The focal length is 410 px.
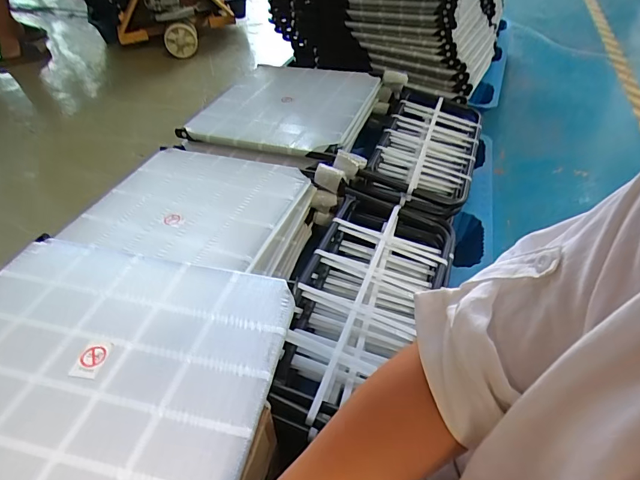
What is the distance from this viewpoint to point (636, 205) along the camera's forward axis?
23.1cm

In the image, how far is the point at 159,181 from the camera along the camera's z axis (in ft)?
3.417

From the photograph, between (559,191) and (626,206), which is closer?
(626,206)

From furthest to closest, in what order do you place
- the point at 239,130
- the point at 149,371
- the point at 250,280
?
the point at 239,130 → the point at 250,280 → the point at 149,371

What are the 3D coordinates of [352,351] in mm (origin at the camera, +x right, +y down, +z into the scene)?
(59, 202, 753)

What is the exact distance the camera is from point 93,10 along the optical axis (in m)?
2.364

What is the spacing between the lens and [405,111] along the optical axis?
4.346ft

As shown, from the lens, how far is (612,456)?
0.204m

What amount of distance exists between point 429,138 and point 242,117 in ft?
1.874

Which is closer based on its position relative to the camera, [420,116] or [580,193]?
[420,116]

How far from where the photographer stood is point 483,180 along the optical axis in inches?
51.76

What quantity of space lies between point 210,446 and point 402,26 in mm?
1555

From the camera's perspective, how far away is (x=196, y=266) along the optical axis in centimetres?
76.9

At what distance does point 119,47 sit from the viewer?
2452 mm

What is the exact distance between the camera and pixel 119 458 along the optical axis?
1.655 feet

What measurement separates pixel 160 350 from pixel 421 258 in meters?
0.573

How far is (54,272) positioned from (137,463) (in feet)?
1.288

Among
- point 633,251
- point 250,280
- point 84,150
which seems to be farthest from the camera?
point 84,150

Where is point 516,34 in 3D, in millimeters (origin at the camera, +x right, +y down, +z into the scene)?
(1075, -1126, 2270)

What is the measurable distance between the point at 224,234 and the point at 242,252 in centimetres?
7.0

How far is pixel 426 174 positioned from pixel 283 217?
46.9 cm

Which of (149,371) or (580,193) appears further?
(580,193)

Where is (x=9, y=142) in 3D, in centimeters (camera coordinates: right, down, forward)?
(-124.2, -39.0, 165.8)
